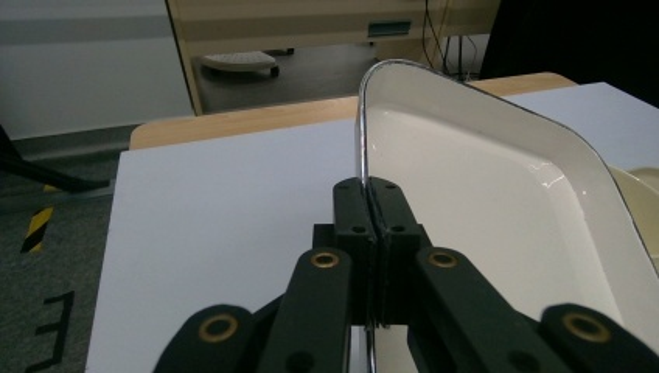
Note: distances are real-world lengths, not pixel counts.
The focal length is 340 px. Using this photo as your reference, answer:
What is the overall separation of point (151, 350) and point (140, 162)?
223 mm

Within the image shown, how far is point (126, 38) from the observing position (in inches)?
45.90

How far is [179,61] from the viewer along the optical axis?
4.172 feet

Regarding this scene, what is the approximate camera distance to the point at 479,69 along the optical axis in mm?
1861

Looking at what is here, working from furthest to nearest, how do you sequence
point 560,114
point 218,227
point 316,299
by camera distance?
point 560,114, point 218,227, point 316,299

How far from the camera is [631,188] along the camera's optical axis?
0.984 feet

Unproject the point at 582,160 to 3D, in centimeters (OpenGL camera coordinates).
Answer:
(17.3, 1.8, -23.0)

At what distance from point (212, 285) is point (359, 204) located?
21.9cm

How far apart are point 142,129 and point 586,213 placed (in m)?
0.503

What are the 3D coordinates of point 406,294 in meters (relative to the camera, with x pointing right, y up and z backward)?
(0.018, -0.025, -0.078)

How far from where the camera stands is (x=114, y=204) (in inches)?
12.98

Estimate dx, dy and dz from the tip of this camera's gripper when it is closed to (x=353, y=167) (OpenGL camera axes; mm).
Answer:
(18, 30, -282)

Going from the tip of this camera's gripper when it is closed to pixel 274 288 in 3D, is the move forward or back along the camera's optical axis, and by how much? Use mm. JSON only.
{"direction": "forward", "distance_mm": 159}

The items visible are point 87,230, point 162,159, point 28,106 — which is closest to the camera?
point 162,159

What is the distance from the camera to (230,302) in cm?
26.1

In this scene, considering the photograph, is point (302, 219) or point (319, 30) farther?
point (319, 30)

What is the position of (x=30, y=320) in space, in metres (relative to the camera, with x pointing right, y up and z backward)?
(-0.775, -0.347, -0.866)

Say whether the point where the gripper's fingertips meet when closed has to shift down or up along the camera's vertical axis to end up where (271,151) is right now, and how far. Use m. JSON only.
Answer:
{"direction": "up", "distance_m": 0.050}

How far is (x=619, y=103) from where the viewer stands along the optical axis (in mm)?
558

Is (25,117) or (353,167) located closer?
(353,167)

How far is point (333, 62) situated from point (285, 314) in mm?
2148

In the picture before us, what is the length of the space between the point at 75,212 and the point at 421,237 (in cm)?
139.0

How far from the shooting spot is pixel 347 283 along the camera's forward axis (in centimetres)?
6.4

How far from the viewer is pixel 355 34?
1480 mm

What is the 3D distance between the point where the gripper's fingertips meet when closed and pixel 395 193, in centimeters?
1.9

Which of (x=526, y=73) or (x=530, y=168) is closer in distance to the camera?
(x=530, y=168)

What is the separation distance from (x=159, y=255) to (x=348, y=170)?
0.212m
